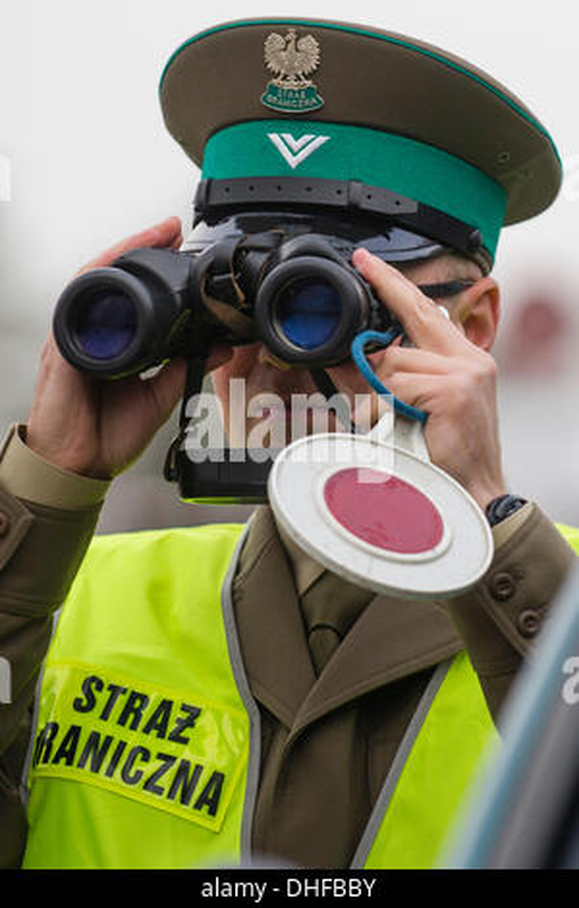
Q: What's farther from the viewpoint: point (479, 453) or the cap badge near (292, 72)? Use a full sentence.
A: In this photo, of point (479, 453) and the cap badge near (292, 72), the more distant one is the cap badge near (292, 72).
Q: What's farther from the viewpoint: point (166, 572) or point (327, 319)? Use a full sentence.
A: In this photo, of point (166, 572) and point (327, 319), the more distant one is point (166, 572).
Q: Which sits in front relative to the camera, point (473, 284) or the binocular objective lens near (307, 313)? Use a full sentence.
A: Between point (473, 284) and the binocular objective lens near (307, 313), the one closer to the camera is the binocular objective lens near (307, 313).
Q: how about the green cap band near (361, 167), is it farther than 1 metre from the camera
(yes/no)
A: Yes.
